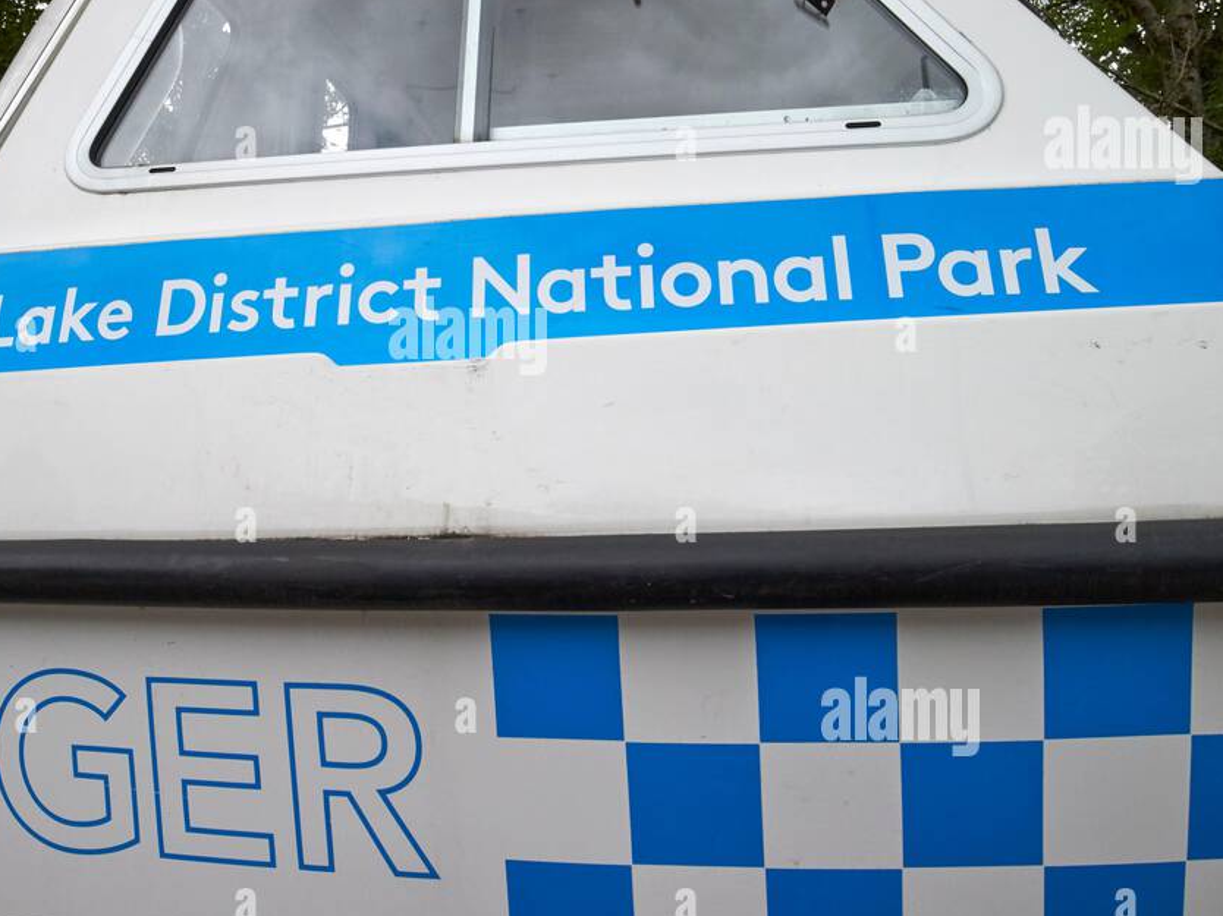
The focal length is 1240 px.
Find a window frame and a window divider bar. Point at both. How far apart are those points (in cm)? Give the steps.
Window frame: at (546, 134), depth ≈ 154.6 cm
Window divider bar: at (472, 28), depth ≈ 160.5 cm
Gap in the image plane ≈ 17.5 cm
Depth gap = 160.5 − 154.6 = 5.9 cm
Distance = √(gap in the image plane² + depth gap²) = √(17.5² + 5.9²) = 18.5 cm
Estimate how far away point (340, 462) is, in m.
1.364
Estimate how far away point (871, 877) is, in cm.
124.8
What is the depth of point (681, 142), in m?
1.477
